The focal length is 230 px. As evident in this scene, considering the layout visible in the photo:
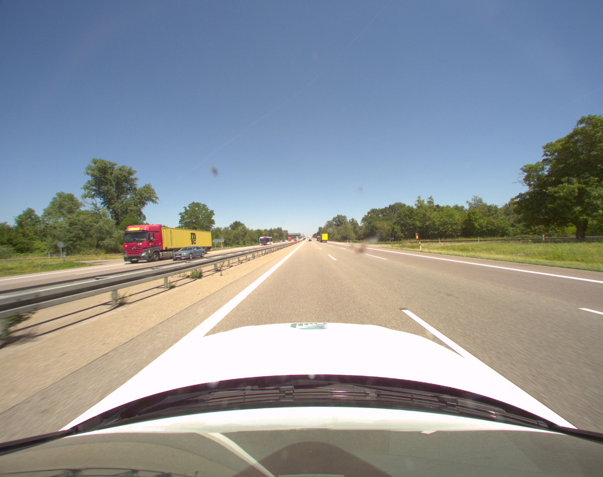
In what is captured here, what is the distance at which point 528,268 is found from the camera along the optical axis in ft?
35.3

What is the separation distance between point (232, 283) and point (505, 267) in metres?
13.2

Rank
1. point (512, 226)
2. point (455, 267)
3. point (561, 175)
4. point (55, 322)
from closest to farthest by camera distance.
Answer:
point (55, 322)
point (455, 267)
point (561, 175)
point (512, 226)

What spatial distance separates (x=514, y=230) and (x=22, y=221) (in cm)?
12697

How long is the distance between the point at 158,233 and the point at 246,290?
22.6 m

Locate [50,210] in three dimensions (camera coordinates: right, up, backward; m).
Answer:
(-77.47, 7.91, -68.54)

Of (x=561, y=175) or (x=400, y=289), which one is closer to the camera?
(x=400, y=289)

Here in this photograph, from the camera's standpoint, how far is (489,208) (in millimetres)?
58588

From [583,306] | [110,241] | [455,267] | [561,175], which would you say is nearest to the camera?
[583,306]

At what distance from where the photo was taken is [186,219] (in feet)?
258

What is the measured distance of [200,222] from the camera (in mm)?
79828

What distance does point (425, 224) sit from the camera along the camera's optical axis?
6841 cm

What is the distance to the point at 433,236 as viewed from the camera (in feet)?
233

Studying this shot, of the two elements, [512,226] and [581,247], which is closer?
[581,247]

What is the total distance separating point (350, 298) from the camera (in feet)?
19.0

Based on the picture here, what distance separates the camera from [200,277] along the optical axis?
9478mm

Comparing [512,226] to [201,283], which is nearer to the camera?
[201,283]

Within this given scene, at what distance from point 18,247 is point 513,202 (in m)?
92.9

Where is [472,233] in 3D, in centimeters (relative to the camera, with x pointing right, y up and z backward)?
(4365, 98, -5918)

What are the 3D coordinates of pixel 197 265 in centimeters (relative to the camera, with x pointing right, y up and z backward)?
(-433, -111, -900)

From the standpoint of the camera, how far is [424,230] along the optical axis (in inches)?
2727

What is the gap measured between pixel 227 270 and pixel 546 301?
11620 millimetres

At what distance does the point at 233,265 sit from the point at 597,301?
1402cm
